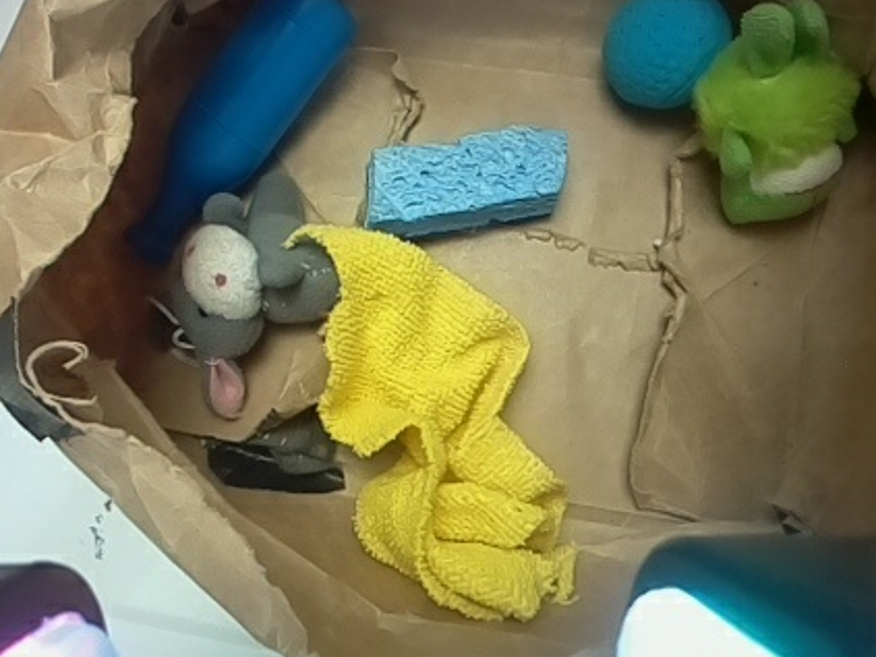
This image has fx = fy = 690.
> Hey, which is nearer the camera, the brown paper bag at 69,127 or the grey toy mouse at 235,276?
the brown paper bag
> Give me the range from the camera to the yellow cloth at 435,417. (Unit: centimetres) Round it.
22 cm
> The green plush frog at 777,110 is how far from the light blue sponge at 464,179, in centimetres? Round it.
9 cm
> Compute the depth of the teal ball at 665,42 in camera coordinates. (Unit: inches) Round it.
8 in
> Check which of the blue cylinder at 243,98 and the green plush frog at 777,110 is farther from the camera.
the blue cylinder
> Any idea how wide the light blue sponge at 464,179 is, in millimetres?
30 mm
